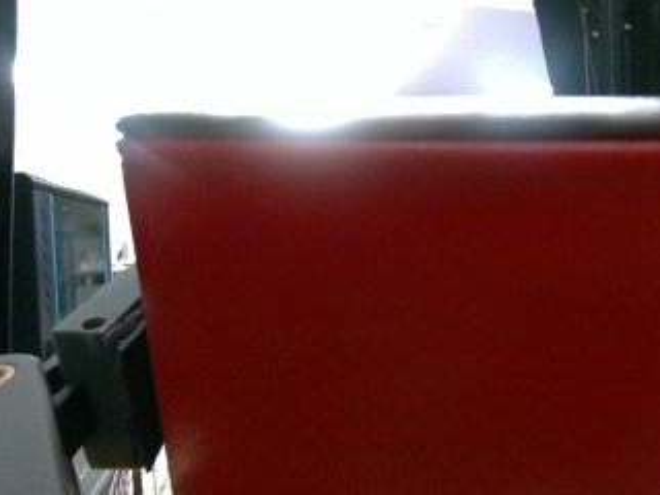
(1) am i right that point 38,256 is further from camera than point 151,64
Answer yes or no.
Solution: No.
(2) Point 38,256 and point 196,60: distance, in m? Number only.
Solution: 1.21
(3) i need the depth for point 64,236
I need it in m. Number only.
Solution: 1.41
